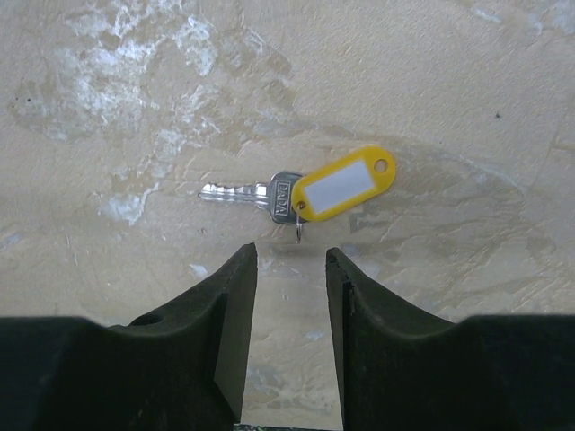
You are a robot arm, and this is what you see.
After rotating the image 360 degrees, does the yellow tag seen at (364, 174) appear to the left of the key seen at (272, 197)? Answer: No.
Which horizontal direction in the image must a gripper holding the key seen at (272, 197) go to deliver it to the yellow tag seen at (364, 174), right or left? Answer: Right.
